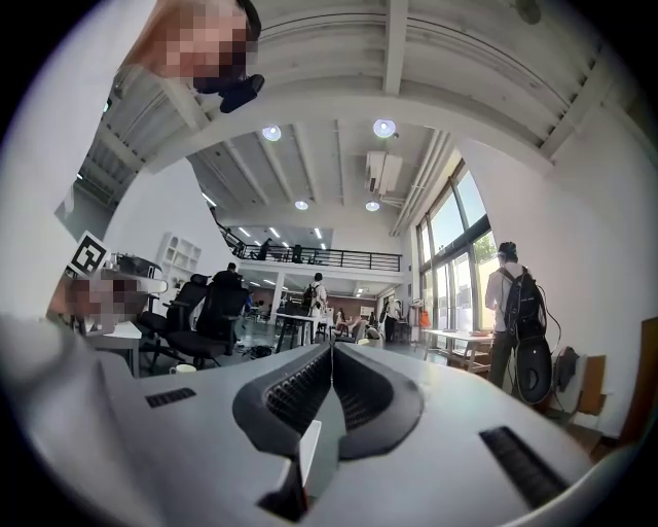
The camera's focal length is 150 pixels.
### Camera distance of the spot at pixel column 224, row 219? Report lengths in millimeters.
It's about 8451 millimeters away.

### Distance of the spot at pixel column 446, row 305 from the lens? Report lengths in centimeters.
I'd say 352.3 centimeters.

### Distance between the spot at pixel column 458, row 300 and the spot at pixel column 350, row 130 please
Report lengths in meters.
5.938 meters or so.

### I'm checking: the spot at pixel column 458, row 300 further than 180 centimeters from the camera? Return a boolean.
true

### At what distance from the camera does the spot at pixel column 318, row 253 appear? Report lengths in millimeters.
Estimated at 7760 millimeters.

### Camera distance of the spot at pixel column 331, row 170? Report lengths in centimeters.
The camera is 606.8 centimeters from the spot at pixel column 331, row 170.

